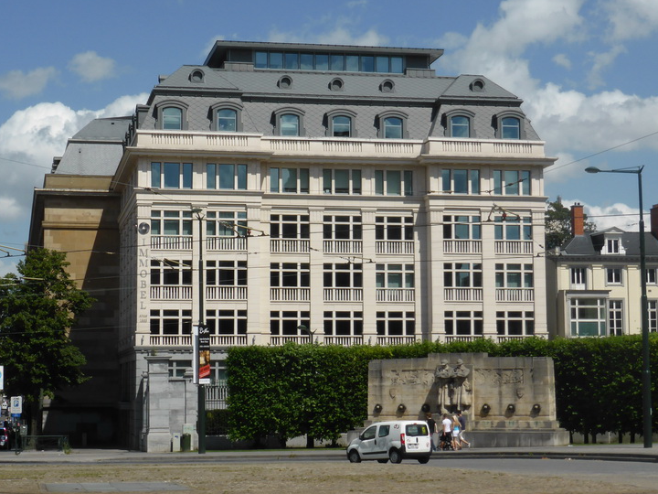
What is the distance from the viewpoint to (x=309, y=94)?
238 feet

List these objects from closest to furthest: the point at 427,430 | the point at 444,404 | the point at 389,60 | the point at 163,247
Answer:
the point at 427,430, the point at 444,404, the point at 163,247, the point at 389,60

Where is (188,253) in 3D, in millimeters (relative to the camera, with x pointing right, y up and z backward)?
(-7866, -381, -67223)

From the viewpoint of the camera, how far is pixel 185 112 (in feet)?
224

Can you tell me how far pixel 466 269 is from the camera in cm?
7042

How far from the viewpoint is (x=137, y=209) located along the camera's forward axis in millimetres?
66726

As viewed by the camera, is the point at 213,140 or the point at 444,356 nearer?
the point at 444,356

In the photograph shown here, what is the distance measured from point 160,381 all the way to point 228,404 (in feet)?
11.4

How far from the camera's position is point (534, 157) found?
70883 mm

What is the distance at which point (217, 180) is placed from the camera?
223 ft

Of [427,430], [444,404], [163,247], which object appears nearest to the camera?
[427,430]

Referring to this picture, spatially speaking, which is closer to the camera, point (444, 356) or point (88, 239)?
point (444, 356)

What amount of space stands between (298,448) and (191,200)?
687 inches

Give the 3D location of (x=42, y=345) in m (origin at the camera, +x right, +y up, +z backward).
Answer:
(-15.66, -5.37, -65.66)

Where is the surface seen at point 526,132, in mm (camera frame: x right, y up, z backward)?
(12043, 6982, -72779)

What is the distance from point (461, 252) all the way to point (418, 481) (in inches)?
1665

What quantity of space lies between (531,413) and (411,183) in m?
24.8

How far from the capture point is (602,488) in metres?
25.5

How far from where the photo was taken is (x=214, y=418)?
5866 cm

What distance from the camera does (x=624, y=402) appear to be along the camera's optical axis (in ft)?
171

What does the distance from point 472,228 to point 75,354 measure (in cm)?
2392

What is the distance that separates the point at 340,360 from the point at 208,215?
15.0 meters
